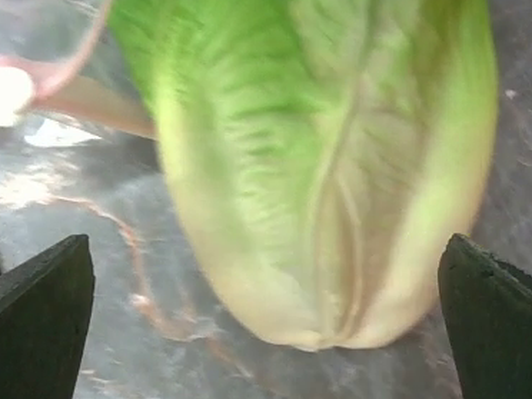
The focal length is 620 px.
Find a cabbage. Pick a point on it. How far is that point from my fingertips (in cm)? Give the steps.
Where the fingertips would meet: at (266, 247), depth ~ 15.0 cm
Cabbage: at (303, 25), depth ~ 14.4 cm
Forward = object depth - fingertip depth = 14.4 - 15.0 = -0.6 cm
Right of the fingertips ~ 0.9 cm
Down from the fingertips ~ -5.2 cm
Total distance = sqrt(forward**2 + right**2 + down**2) = sqrt((-0.6)**2 + 0.9**2 + (-5.2)**2) = 5.3 cm
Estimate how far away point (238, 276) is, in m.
0.17
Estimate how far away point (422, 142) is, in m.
0.16
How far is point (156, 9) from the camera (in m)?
0.16
